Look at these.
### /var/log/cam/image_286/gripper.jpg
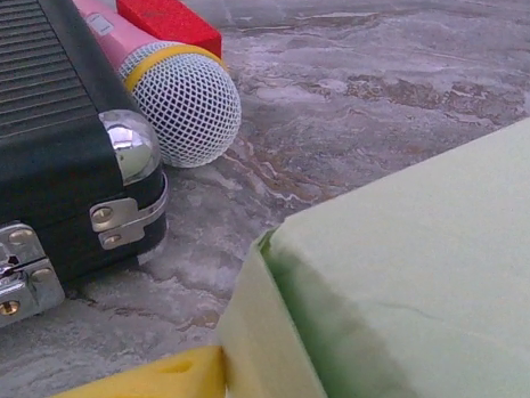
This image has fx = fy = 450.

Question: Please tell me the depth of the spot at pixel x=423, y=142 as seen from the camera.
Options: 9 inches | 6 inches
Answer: 9 inches

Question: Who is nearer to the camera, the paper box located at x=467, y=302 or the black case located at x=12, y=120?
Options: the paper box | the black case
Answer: the paper box

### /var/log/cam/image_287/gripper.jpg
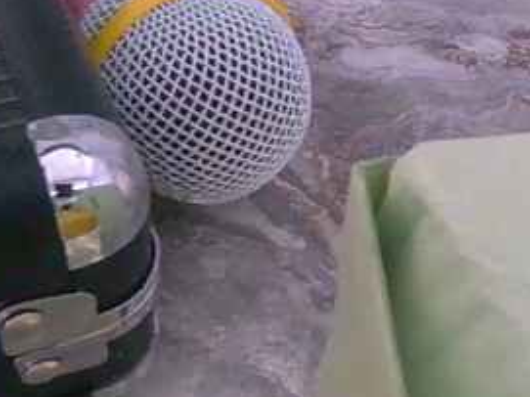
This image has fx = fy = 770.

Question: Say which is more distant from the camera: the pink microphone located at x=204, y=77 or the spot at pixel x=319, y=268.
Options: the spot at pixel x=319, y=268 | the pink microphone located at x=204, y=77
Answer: the spot at pixel x=319, y=268

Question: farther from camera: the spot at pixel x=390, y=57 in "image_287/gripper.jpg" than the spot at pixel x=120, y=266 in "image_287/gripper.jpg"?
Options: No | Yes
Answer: Yes

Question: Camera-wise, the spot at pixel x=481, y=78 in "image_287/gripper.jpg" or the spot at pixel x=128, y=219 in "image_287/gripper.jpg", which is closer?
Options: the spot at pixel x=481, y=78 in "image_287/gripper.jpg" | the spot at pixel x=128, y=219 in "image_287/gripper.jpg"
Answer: the spot at pixel x=128, y=219 in "image_287/gripper.jpg"

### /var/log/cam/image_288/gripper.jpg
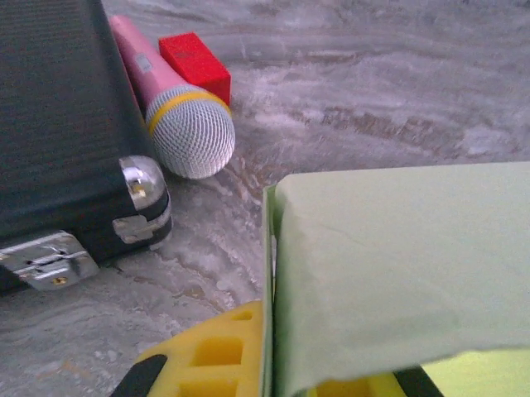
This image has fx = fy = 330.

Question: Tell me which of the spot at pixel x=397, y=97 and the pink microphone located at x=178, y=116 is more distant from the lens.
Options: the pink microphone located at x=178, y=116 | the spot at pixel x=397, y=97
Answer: the spot at pixel x=397, y=97

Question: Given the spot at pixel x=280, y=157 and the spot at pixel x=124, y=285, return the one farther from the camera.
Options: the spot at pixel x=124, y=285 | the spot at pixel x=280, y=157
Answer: the spot at pixel x=280, y=157

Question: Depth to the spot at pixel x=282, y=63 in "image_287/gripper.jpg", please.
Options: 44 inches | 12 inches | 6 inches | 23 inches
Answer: 6 inches

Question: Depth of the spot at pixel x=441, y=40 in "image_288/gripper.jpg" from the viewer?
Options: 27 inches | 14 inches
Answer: 14 inches

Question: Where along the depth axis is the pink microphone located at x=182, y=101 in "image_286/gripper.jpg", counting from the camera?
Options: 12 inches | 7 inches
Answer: 7 inches

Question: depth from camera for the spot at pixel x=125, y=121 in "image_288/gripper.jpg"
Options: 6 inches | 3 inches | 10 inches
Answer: 6 inches

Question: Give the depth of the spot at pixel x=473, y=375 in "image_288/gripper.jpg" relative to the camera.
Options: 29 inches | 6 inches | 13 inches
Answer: 6 inches

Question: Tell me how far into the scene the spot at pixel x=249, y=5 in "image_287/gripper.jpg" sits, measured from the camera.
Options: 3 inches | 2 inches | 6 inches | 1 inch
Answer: 6 inches

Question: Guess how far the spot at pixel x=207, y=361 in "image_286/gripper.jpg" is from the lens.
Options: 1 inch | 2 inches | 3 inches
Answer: 3 inches

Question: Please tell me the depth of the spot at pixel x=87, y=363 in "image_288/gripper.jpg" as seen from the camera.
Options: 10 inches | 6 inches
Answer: 6 inches

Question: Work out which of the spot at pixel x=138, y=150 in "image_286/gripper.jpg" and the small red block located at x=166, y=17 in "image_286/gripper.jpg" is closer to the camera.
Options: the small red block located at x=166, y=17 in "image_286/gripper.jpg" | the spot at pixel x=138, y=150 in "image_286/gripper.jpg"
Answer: the spot at pixel x=138, y=150 in "image_286/gripper.jpg"

